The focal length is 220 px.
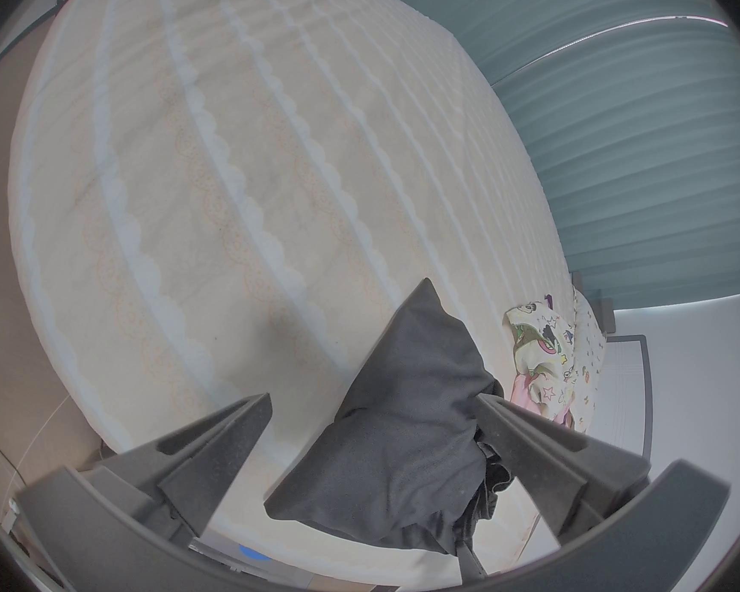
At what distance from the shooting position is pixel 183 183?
0.351ft

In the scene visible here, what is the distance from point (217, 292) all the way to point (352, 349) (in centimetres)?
10.4

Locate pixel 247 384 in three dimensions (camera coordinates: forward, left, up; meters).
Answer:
(0.122, 0.076, -0.055)

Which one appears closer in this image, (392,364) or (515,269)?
(392,364)

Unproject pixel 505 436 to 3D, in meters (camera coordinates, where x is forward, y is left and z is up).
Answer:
(0.063, -0.048, -0.050)

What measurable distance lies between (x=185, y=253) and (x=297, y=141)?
0.126m

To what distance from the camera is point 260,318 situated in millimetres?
133

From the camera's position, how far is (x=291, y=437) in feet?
0.436

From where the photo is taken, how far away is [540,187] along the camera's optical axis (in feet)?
2.708

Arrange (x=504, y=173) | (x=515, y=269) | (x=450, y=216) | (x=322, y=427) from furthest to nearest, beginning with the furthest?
(x=504, y=173), (x=515, y=269), (x=450, y=216), (x=322, y=427)

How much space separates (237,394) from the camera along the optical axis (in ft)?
0.385

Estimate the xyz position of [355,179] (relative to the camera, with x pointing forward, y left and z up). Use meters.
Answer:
(0.188, 0.013, 0.106)

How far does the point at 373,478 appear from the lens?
0.459ft

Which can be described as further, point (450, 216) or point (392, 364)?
point (450, 216)

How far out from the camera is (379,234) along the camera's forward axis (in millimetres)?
197

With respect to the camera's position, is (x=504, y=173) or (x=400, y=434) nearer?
(x=400, y=434)

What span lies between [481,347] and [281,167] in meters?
0.314

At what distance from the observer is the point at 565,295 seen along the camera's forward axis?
789 millimetres

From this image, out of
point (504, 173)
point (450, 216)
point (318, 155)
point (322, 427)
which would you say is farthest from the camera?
point (504, 173)

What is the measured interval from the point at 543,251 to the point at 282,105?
789mm

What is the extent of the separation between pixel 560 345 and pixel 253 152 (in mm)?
572

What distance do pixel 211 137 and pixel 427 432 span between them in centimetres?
29.2

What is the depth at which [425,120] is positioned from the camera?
275 mm
